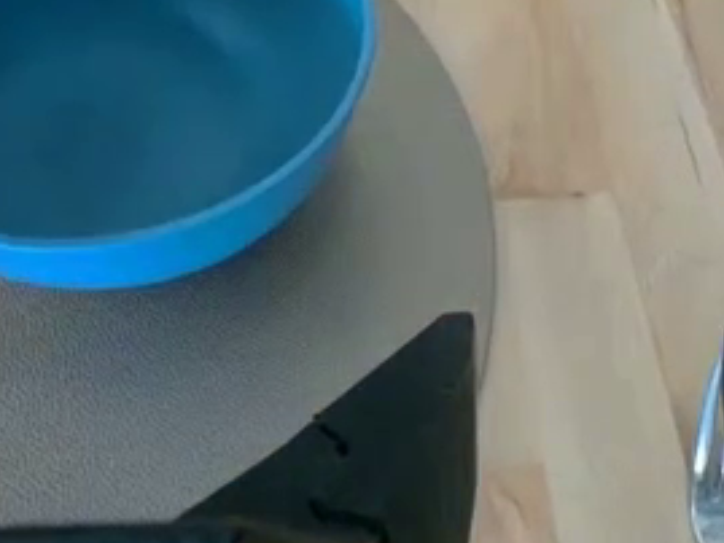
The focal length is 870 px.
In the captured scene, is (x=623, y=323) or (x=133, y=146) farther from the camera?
(x=133, y=146)

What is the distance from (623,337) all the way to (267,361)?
113mm

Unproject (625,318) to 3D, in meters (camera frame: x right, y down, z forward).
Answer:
(0.088, 0.016, 0.282)

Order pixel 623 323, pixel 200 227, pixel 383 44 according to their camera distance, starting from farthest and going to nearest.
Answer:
pixel 383 44, pixel 623 323, pixel 200 227

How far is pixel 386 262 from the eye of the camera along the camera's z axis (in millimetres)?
295

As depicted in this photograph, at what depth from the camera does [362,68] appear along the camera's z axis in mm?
243

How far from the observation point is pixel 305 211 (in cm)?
30.5

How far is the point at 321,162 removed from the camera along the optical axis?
24.3 centimetres

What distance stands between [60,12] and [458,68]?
0.460 feet

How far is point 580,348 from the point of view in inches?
10.96

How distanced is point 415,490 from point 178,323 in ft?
0.739

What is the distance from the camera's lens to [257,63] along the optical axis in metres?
0.308

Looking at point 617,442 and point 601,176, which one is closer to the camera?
point 617,442

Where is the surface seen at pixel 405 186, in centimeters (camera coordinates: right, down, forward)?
(1.6, -3.0, 30.8)

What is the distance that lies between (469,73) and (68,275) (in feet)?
0.550

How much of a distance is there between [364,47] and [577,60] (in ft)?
0.398

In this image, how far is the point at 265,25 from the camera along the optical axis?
305 millimetres

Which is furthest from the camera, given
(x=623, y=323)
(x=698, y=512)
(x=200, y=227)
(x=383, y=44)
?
(x=383, y=44)

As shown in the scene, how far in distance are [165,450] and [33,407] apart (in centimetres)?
4.1

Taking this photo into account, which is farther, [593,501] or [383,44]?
[383,44]

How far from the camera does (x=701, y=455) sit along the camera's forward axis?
0.260 meters

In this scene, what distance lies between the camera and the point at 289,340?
0.932 feet

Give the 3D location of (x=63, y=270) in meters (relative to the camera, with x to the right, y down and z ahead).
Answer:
(-0.071, -0.001, 0.231)
